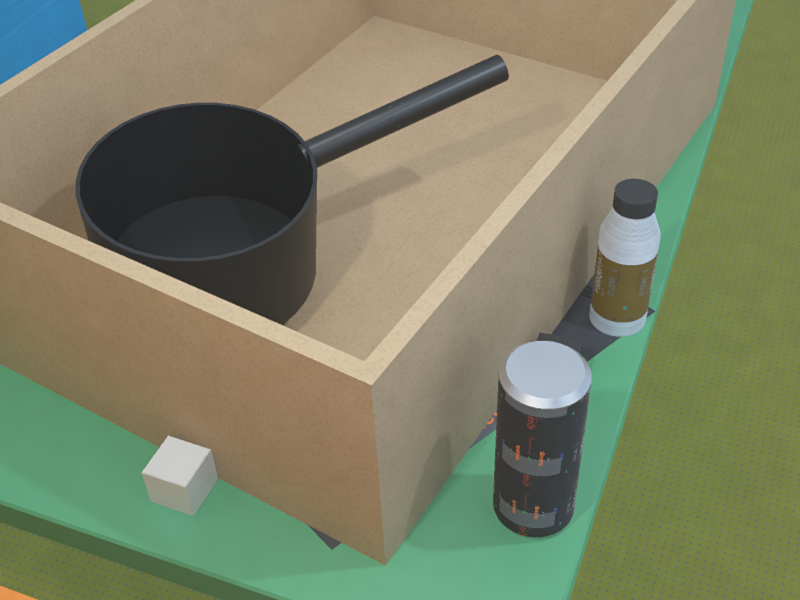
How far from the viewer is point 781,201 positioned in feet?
6.936

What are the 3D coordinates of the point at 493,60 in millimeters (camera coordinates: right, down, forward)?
(72, -184, 814)

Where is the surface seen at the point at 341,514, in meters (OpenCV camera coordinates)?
(-0.036, 0.134, 0.661)

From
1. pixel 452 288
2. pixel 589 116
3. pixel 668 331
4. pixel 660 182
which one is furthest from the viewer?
pixel 668 331

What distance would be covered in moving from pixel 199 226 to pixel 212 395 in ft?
0.758

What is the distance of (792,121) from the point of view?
7.591 feet

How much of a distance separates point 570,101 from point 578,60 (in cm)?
5.7

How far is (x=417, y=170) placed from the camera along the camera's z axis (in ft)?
3.180

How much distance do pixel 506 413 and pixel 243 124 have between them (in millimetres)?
341

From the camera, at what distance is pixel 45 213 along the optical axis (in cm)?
85.1

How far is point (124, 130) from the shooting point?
79.2cm

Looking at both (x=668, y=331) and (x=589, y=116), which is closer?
(x=589, y=116)

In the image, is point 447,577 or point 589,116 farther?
point 589,116

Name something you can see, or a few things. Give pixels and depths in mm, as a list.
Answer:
- pot (235, 190): 870 mm
- cube (180, 475): 687 mm

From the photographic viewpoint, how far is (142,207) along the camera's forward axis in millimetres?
850

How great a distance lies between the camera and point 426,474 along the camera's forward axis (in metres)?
0.678

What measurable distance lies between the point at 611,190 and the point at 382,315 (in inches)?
7.97

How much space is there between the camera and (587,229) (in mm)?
802
